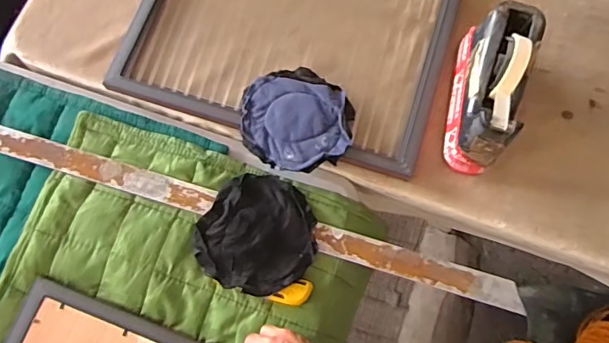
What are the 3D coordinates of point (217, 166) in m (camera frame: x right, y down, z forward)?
(-0.123, -0.007, 0.689)

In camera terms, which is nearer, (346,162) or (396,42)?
(346,162)

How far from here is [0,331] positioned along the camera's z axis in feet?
2.04

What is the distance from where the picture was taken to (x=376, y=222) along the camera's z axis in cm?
70.7

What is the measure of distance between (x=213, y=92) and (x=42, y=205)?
297mm

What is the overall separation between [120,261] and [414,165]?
1.369 feet

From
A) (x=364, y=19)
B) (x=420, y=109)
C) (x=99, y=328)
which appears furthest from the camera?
(x=364, y=19)

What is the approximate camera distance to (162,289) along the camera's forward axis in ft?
2.14

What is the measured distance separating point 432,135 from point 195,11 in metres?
0.42

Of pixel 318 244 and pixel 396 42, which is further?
pixel 396 42

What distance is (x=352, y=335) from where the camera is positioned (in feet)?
4.50

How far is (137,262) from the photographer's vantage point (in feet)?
2.14

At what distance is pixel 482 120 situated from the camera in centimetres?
60.7

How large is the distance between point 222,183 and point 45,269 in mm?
264

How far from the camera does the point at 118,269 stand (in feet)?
2.14

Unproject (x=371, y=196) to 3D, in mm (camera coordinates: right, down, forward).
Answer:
(97, 37, 733)

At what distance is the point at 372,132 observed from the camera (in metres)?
0.78

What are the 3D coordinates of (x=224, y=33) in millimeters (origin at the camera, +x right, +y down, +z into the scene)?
(-130, -223, 791)

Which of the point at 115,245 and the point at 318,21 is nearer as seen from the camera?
the point at 115,245

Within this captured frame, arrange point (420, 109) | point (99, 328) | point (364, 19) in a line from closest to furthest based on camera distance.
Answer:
point (99, 328) < point (420, 109) < point (364, 19)

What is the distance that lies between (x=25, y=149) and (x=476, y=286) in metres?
0.65

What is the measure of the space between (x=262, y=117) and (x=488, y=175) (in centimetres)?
32.3

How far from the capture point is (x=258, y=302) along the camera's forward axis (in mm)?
656
